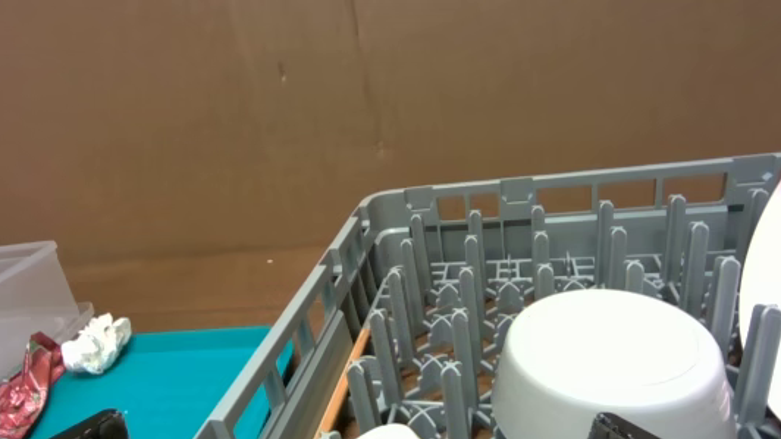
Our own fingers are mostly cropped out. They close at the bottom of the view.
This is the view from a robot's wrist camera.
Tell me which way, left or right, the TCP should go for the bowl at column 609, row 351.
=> The bowl at column 609, row 351? right.
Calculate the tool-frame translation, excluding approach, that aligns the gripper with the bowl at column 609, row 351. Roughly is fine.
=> It's 12 cm right and 6 cm down.
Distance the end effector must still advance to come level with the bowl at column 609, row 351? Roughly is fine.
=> 12 cm or so.
